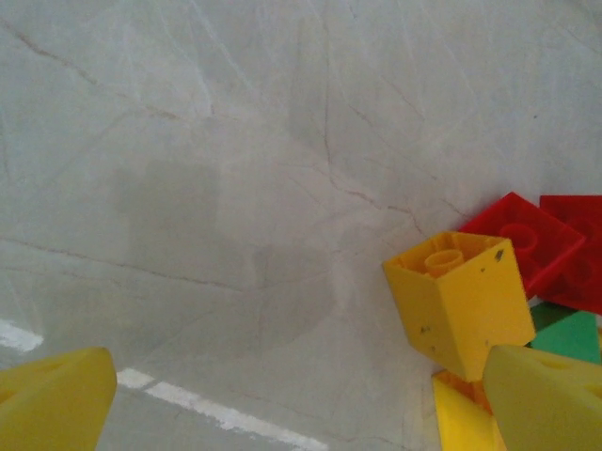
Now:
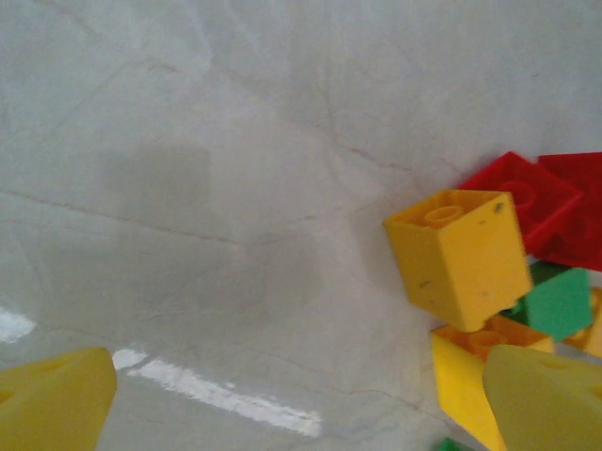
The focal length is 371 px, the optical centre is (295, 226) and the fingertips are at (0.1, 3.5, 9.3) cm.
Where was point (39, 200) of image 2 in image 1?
[37, 247]
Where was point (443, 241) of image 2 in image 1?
[443, 289]
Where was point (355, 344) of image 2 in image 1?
[354, 389]
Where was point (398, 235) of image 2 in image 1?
[397, 279]
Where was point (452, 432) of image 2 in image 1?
out of view
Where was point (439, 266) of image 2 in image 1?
[439, 314]
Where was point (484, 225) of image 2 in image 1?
[485, 273]
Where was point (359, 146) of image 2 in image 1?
[358, 188]
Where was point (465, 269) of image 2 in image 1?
[465, 317]
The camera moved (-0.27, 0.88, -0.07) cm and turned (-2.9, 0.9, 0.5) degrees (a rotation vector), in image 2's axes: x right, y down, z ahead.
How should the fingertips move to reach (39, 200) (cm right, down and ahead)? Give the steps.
Same point in image 1: (37, 247)
Lens distortion: small
With the camera's turn undone = (37, 247) rotated by (2.9, -0.9, -0.5) degrees = (29, 231)
Parallax in y = 231 - 200 = 31 px
Pixels from centre = 231 - 226 = 5 px
Depth = (focal length * move down - pixels from centre * move ahead) / parallax = (371 * 0.88 - 5 * (-0.07)) / 31 = (326.48 - (-0.35)) / 31 = 326.83 / 31 = 10.5 cm
Right of the camera = (x - centre x) * depth / focal length = (39 - 295) * 10.5 / 371 = -7.2 cm
Down from the camera = (y - centre y) * depth / focal length = (200 - 226) * 10.5 / 371 = -0.7 cm
Offset = (right, down, depth) - fingertips = (-7.2, -0.7, 10.5) - (0.1, 3.5, 9.3) = (-7.3, -4.2, 1.2) cm
If I closed now, would that point be between the fingertips? no
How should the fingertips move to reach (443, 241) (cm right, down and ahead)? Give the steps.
Same point in image 1: (443, 289)
Lens distortion: small
With the camera's turn undone = (443, 289) rotated by (2.9, -0.9, -0.5) degrees = (436, 268)
Parallax in y = 268 - 241 = 27 px
Pixels from centre = 268 - 226 = 42 px
Depth = (focal length * move down - pixels from centre * move ahead) / parallax = (371 * 0.88 - 42 * (-0.07)) / 27 = (326.48 - (-2.94)) / 27 = 329.42 / 27 = 12.2 cm
Right of the camera = (x - centre x) * depth / focal length = (443 - 295) * 12.2 / 371 = 4.9 cm
Down from the camera = (y - centre y) * depth / focal length = (241 - 226) * 12.2 / 371 = 0.5 cm
Offset = (right, down, depth) - fingertips = (4.9, 0.5, 12.2) - (0.1, 3.5, 9.3) = (4.8, -3.0, 2.9) cm
If I closed now, would that point be between the fingertips? no
